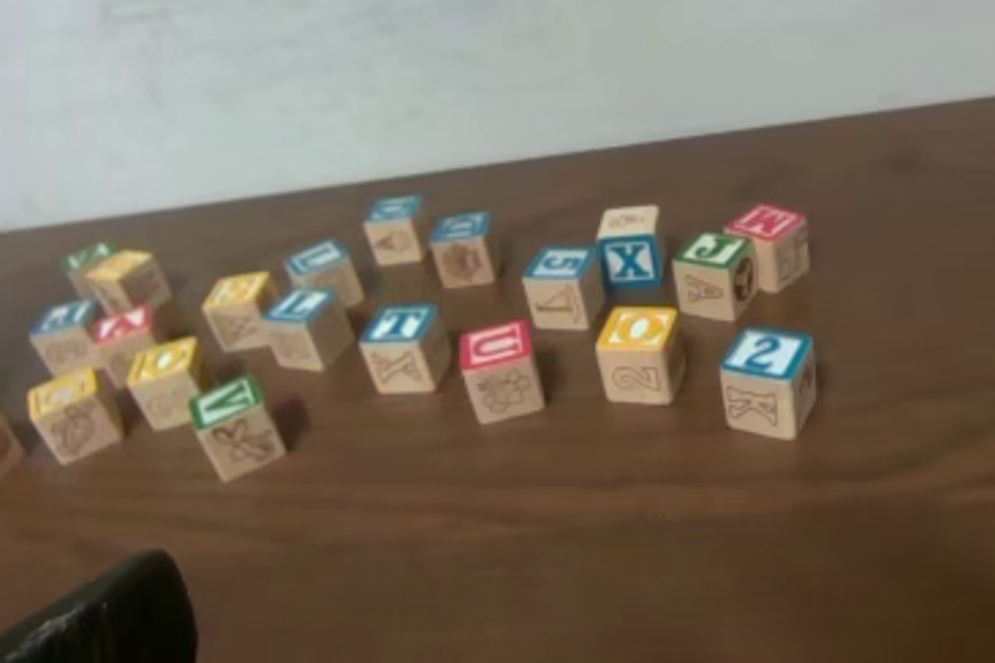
The small green-lettered wooden cube at 232,425 measures 3 cm across.
